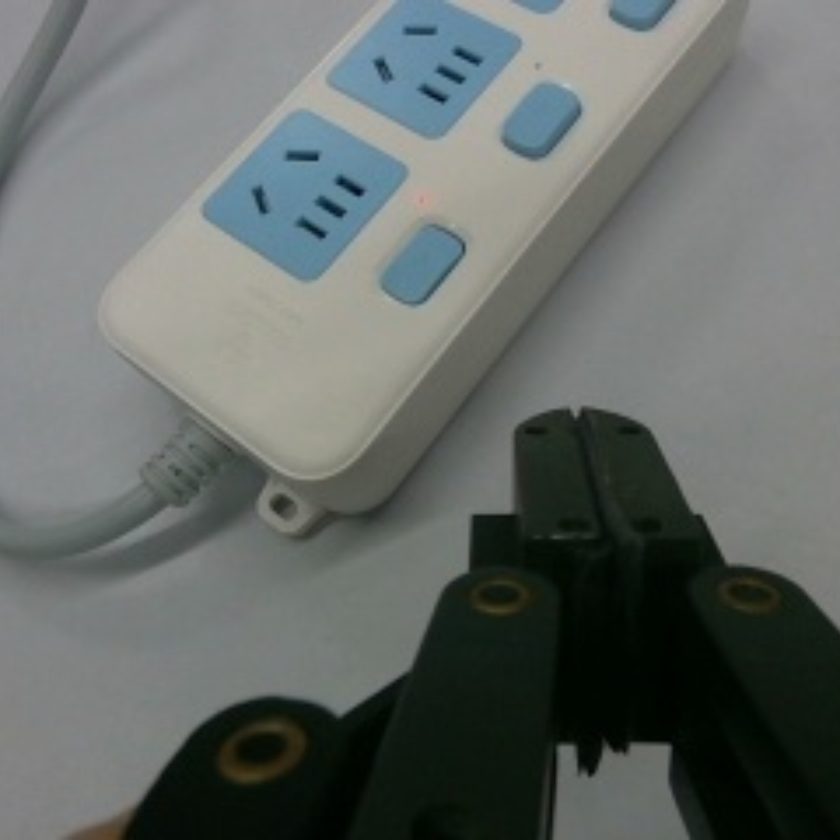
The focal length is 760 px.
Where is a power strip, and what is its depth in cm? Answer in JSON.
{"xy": [320, 306], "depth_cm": 15.4}
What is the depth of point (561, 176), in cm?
16.0
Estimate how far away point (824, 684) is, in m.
0.060
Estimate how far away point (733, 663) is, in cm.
6.3
